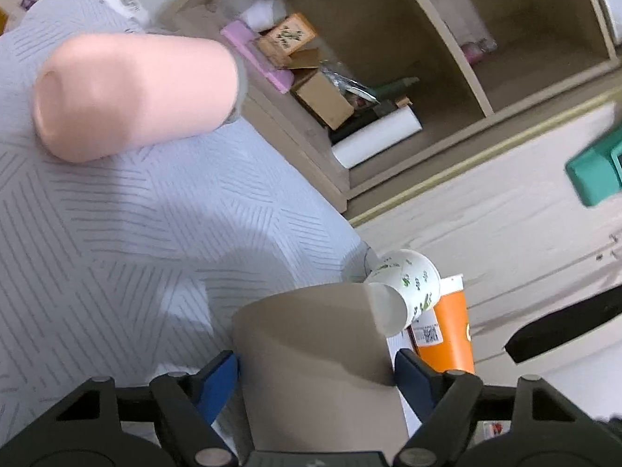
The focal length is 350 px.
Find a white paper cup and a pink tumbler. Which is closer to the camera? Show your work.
White paper cup: at (411, 280), depth ≈ 29.9 cm
Pink tumbler: at (108, 93), depth ≈ 10.9 cm
Depths: 10.9 < 29.9
Closer: pink tumbler
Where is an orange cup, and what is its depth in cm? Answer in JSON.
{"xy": [442, 340], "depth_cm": 36.7}
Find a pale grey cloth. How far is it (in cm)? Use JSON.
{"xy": [121, 266], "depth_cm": 14.1}
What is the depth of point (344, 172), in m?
0.68
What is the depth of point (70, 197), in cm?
12.7
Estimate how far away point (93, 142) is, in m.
0.12
